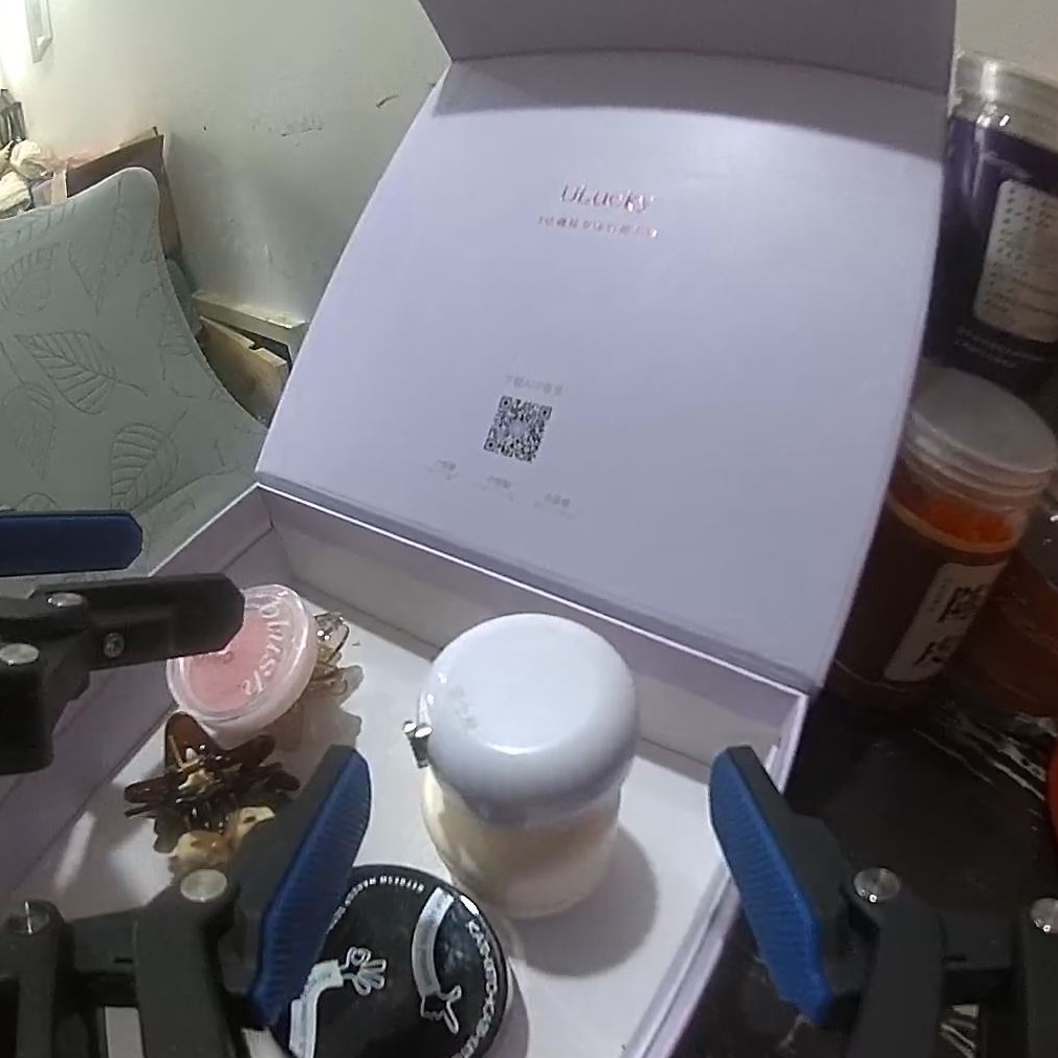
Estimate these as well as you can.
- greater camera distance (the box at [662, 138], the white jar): box
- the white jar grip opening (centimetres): 4.6
